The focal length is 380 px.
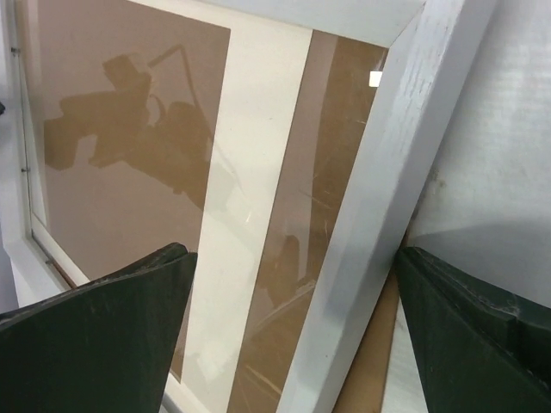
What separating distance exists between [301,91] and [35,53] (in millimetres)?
306

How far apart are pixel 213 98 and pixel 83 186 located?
191mm

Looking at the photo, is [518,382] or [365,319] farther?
[365,319]

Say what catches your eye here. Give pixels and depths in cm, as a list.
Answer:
- cream mat (254,190): 19.7 cm

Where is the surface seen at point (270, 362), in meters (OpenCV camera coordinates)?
(-0.002, 0.089, 0.213)

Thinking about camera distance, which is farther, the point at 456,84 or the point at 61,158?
the point at 61,158

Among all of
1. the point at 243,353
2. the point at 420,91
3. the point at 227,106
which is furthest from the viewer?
the point at 243,353

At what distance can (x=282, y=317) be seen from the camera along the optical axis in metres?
0.199

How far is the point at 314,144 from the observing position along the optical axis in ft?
0.543

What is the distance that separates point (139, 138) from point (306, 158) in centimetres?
14.4

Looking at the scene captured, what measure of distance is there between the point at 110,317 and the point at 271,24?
140 millimetres

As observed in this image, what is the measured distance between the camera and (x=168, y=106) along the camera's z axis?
0.233m

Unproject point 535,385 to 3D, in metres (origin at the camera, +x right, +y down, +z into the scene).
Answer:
(0.045, 0.031, 0.061)

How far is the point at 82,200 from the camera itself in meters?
0.342

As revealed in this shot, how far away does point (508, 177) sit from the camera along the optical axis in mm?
118

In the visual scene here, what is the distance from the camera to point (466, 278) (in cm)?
10.0

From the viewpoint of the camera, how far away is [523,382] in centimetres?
6.4

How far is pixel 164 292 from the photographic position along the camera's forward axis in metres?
0.122
